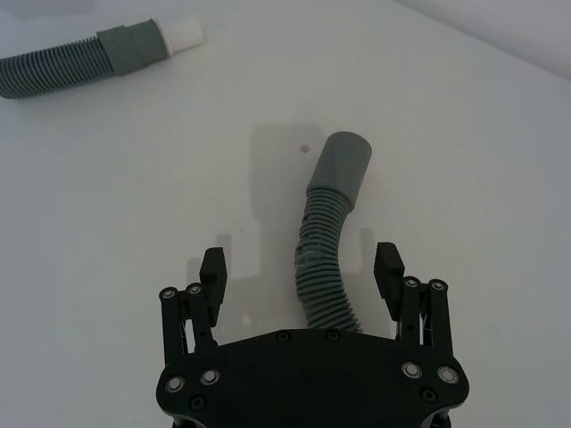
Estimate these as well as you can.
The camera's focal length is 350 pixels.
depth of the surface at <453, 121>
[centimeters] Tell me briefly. Depth: 21.8 centimeters.
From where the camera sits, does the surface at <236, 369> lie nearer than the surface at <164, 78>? Yes
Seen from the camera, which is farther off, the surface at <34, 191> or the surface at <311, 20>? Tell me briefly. The surface at <311, 20> lies farther out.
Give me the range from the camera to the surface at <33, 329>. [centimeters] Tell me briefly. I'd say 17.0 centimeters.
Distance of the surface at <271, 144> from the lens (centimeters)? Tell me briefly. Somewhere near 20.9 centimeters.
